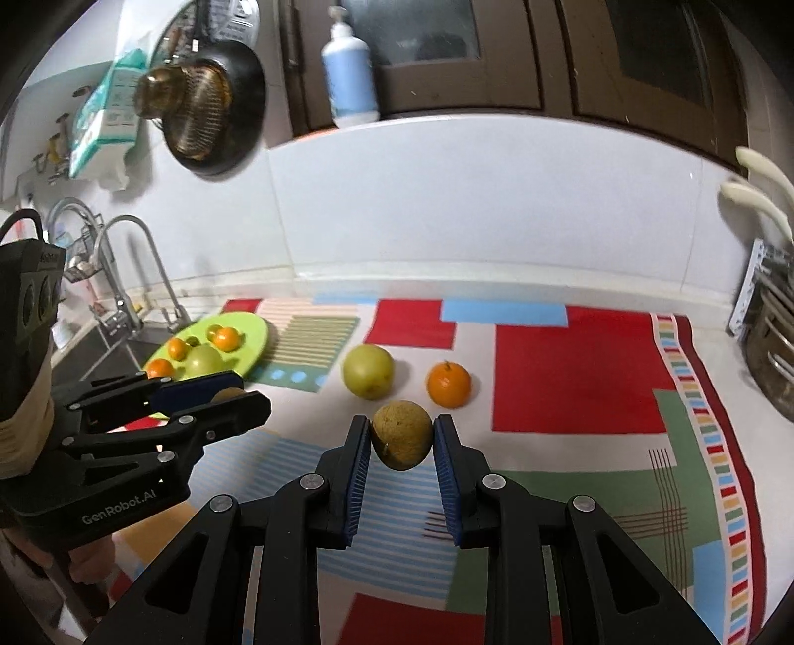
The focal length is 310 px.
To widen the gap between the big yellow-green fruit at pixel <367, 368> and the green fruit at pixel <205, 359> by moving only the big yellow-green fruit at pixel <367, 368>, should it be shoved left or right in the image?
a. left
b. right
b
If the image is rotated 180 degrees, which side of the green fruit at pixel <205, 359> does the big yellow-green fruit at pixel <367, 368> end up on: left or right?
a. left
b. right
a
